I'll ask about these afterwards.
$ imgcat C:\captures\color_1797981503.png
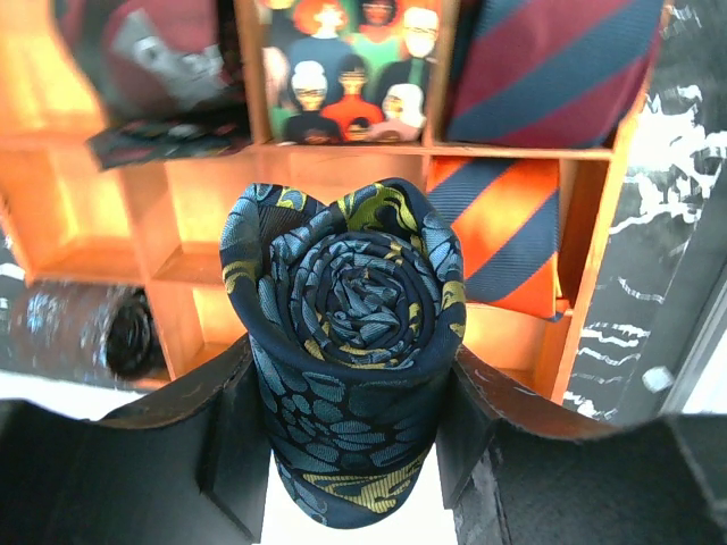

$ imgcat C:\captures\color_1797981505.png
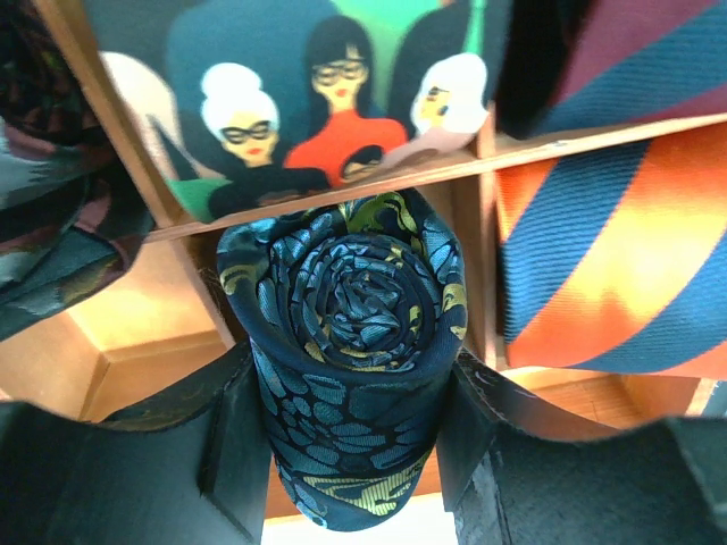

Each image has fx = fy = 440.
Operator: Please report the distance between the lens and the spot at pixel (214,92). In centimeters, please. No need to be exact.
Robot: roughly 7 centimeters
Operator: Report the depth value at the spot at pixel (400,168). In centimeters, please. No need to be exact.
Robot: roughly 11 centimeters
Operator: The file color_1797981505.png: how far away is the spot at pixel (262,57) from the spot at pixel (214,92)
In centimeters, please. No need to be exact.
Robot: roughly 1 centimeter
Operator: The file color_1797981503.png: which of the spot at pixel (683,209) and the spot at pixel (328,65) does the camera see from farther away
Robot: the spot at pixel (683,209)
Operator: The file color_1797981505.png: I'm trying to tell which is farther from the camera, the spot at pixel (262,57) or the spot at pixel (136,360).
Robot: the spot at pixel (136,360)
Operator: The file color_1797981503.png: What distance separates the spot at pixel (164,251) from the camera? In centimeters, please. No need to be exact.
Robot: roughly 29 centimeters
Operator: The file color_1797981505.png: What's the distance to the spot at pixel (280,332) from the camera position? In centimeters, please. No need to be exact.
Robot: roughly 10 centimeters
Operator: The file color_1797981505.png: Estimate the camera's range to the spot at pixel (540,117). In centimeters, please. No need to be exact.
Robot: roughly 9 centimeters
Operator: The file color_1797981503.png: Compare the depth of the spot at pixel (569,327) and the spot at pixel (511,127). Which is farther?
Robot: the spot at pixel (569,327)
